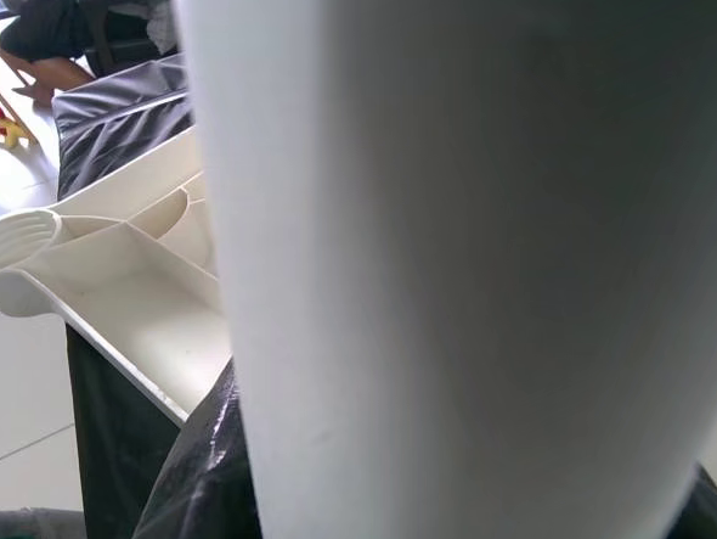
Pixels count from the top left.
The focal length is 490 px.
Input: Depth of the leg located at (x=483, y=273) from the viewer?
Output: 5 cm, roughly.
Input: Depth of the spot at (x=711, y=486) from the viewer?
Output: 6 cm, roughly.
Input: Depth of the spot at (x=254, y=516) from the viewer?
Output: 6 cm, roughly.
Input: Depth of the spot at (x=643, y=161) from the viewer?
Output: 5 cm, roughly.
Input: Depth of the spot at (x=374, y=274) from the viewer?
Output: 5 cm, roughly.
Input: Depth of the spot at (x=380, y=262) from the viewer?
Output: 5 cm, roughly.
